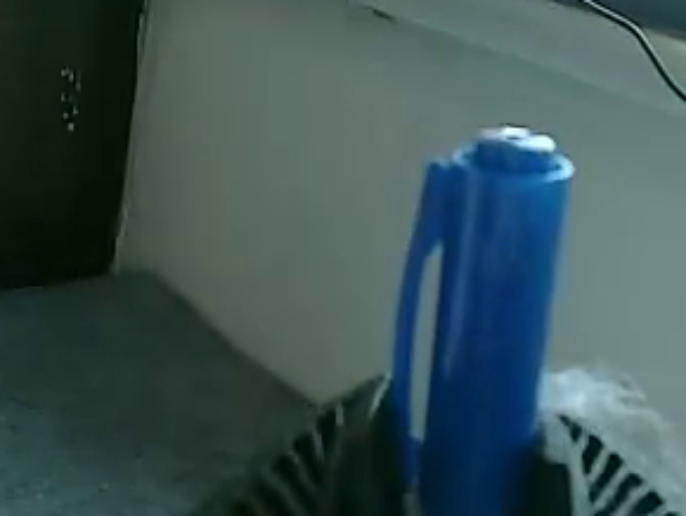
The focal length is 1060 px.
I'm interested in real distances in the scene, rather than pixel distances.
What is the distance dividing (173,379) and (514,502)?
53.4 cm

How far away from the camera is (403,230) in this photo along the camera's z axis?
579mm

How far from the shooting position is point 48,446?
0.566 metres

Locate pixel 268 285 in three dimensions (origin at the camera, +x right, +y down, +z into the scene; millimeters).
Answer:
(-44, 16, 667)

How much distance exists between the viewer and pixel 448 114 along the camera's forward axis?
54.5 cm

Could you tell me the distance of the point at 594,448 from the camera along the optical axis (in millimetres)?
120

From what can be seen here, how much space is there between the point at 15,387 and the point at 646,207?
0.353 m

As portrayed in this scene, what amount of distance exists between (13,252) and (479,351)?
0.680 m

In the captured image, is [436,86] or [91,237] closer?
[436,86]

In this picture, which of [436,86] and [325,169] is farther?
[325,169]

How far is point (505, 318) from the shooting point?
0.114 meters

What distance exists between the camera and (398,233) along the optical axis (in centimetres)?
58.2

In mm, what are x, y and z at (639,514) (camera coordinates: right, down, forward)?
(29, 26, 104)

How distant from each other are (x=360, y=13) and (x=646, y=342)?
0.238 meters

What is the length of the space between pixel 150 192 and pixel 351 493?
0.648 meters

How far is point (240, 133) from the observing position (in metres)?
0.670

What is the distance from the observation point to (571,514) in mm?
108

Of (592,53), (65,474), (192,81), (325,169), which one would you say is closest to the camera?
(592,53)

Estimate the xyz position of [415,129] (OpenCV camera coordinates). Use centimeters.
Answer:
(3.8, -6.8, 56.4)

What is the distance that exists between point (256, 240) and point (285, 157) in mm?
59

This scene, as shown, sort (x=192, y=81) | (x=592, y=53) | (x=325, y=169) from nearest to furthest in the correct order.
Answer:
1. (x=592, y=53)
2. (x=325, y=169)
3. (x=192, y=81)

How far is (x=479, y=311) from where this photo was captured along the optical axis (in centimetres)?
11.5

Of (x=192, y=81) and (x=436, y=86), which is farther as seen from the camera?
(x=192, y=81)
